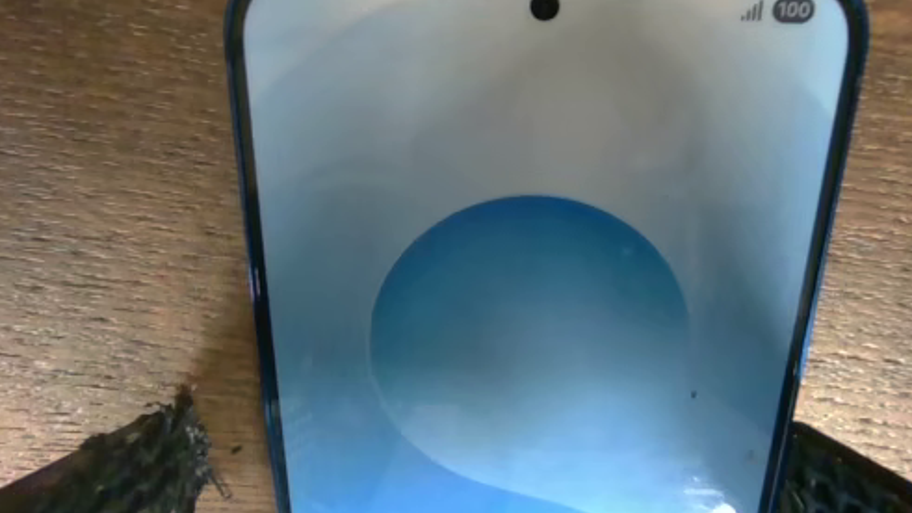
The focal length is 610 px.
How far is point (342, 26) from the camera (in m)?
0.070
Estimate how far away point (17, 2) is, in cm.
7.9
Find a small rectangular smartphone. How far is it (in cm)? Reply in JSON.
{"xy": [541, 131], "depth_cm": 7.4}
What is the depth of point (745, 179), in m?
0.076
